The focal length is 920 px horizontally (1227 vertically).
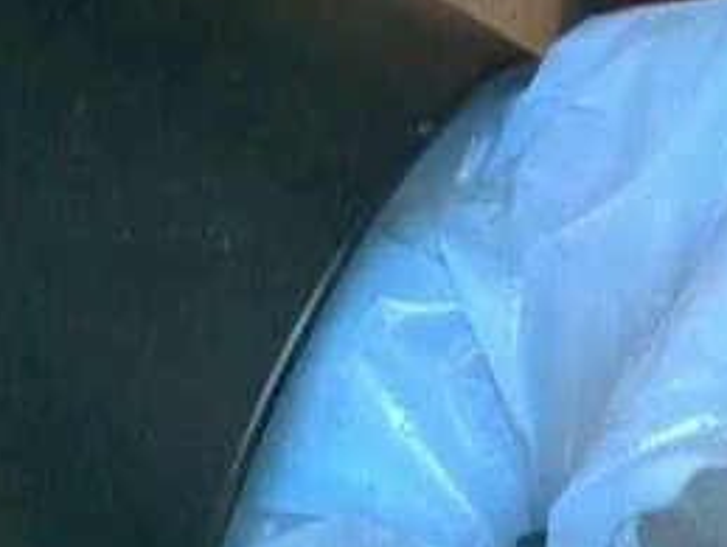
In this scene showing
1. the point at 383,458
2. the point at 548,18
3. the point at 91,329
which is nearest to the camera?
the point at 383,458

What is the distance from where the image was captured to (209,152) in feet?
0.756

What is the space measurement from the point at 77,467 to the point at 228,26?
0.292 ft

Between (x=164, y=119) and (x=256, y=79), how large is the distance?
24mm

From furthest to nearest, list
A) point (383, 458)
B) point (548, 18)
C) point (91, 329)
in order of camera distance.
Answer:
point (548, 18) > point (91, 329) > point (383, 458)

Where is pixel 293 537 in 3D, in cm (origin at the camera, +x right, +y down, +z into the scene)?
(-1.5, 4.5, 21.4)

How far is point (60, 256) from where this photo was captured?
0.777ft

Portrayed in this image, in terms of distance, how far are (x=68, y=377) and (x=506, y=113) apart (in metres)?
0.115

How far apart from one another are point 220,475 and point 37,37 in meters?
0.106

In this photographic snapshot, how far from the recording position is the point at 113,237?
0.233m

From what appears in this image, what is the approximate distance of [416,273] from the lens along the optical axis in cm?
22.0

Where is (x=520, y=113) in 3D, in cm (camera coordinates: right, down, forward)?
(3.9, -3.0, 22.2)

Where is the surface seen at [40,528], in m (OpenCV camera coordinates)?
(-0.075, 0.045, 0.235)

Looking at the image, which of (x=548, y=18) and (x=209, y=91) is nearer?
(x=209, y=91)

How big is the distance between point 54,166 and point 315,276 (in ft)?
0.247

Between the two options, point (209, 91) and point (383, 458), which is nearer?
point (383, 458)

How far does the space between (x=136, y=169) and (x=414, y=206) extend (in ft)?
0.222

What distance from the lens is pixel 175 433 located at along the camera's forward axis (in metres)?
0.216

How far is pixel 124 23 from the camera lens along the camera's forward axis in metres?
0.251

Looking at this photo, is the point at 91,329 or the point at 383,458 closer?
the point at 383,458

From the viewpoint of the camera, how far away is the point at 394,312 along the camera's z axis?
22.0 centimetres

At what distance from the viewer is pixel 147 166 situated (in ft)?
0.769

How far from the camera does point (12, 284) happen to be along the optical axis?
0.791ft
